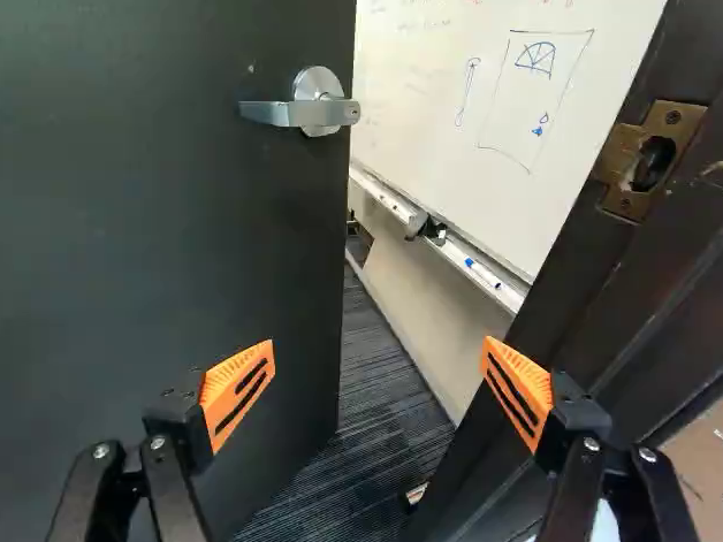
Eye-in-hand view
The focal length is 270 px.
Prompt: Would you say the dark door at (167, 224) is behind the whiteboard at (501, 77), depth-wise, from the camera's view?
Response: no

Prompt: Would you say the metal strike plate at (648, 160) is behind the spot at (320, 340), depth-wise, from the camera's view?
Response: no

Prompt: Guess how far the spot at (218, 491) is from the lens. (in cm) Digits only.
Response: 58.2

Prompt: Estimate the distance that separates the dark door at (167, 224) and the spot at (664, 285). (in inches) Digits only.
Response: 17.6

